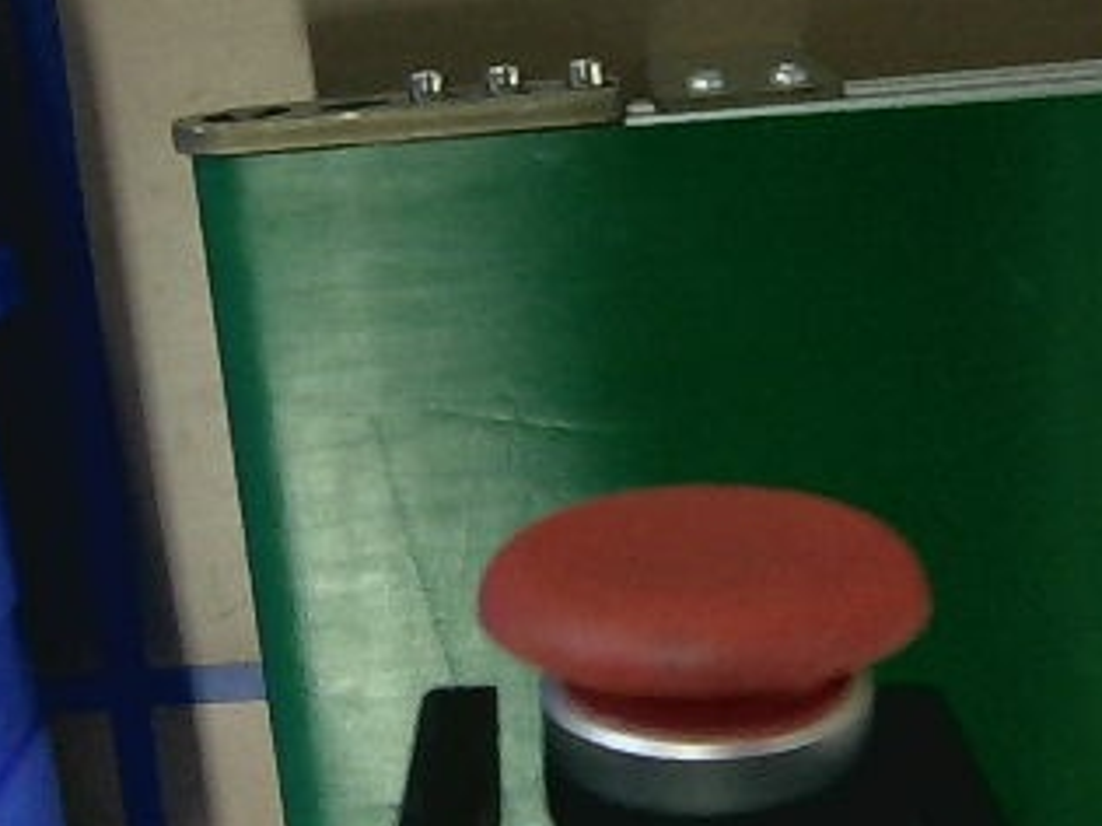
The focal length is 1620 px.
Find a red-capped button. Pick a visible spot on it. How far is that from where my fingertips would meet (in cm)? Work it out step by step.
Where the fingertips would meet: pixel (705, 781), depth ≈ 16.0 cm
Red-capped button: pixel (683, 593), depth ≈ 14.5 cm
Forward = object depth - fingertip depth = 14.5 - 16.0 = -1.5 cm
Right of the fingertips ≈ -0.3 cm
Down from the fingertips ≈ -2.2 cm
Total distance = sqrt(forward^2 + right^2 + down^2) = sqrt((-1.5)^2 + (-0.3)^2 + (-2.2)^2) = 2.7 cm
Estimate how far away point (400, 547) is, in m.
0.31
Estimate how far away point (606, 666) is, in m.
0.14
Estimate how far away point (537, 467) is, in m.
0.30
